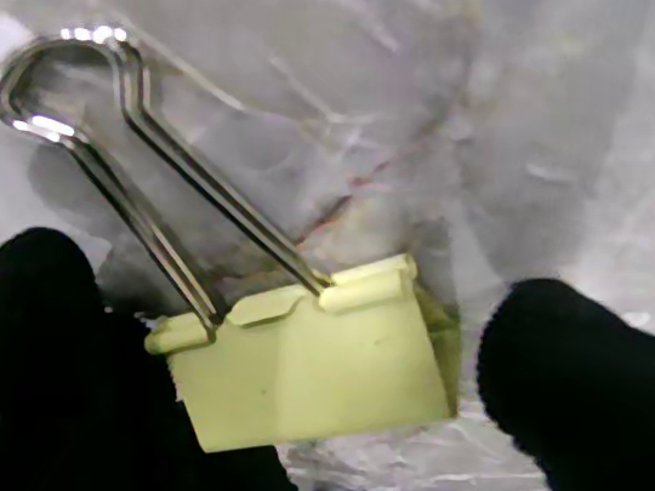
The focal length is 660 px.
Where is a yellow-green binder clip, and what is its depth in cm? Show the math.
Pixel: (325, 360)
Edges: (104, 27), (357, 432)
Span in pixels = sqrt((357 - 104)^2 + (432 - 27)^2) = 478 px
Physical span ≈ 6.8 cm
Depth = focal length * physical span / span in pixels = 660 * 6.8 / 478 = 9.4 cm
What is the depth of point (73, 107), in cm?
8.6
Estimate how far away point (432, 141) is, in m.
0.084
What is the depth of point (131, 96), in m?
0.083
